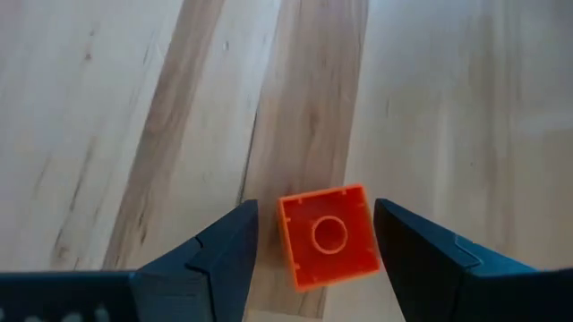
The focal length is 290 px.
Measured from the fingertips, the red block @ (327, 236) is 0.4 in away.
